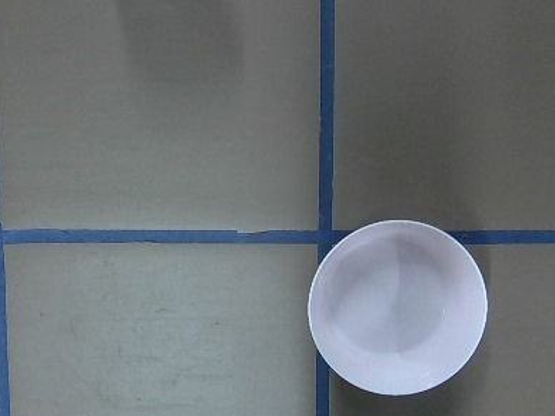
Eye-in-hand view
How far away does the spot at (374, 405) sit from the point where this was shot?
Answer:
491 millimeters.
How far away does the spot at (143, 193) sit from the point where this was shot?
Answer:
486 millimeters.
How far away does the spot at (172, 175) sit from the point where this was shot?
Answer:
485 millimeters.
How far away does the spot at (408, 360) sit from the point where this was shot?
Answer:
478 millimeters.
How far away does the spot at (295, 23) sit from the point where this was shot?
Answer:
478 millimeters.
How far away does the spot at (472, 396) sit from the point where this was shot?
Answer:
489 millimeters.
